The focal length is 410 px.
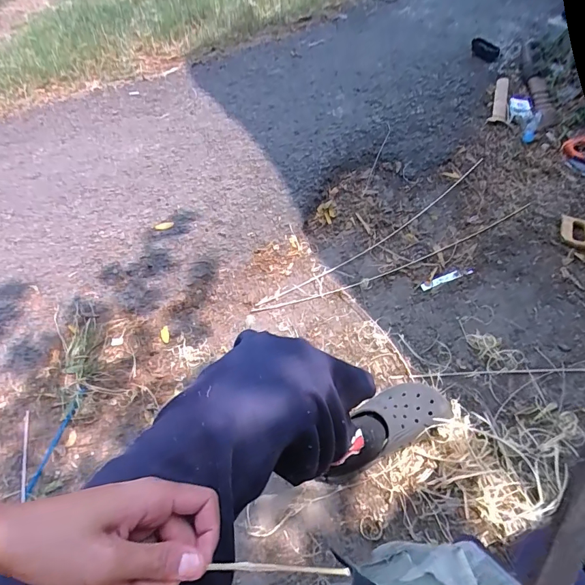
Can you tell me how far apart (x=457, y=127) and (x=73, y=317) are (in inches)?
53.56

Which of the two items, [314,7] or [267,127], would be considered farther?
[314,7]

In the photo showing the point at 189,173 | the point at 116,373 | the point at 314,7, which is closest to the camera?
the point at 116,373

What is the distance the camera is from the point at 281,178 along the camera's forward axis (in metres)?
1.301

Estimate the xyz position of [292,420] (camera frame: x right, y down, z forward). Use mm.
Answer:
(0, 107, 345)

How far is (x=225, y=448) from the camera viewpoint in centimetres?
33.8

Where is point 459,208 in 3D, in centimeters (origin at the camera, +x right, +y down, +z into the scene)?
(51.9, -26.1, 127.5)

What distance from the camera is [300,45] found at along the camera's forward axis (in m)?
1.860

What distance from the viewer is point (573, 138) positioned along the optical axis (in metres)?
1.361

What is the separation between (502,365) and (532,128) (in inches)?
36.25

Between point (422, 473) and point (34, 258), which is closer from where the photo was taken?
point (422, 473)

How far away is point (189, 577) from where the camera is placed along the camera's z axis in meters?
0.278

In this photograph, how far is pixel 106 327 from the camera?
1.046 m

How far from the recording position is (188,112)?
1651mm

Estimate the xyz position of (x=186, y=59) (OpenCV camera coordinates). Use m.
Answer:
(-0.497, -1.092, 1.928)

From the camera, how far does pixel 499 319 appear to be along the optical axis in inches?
40.24

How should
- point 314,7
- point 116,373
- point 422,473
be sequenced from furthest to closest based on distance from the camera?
point 314,7
point 116,373
point 422,473

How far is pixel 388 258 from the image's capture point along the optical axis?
3.839ft

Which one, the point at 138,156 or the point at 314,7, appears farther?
the point at 314,7

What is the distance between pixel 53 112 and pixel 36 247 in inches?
39.36

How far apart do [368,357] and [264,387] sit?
26.17 inches

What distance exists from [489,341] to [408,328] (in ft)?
0.618

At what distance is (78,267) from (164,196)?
337 mm
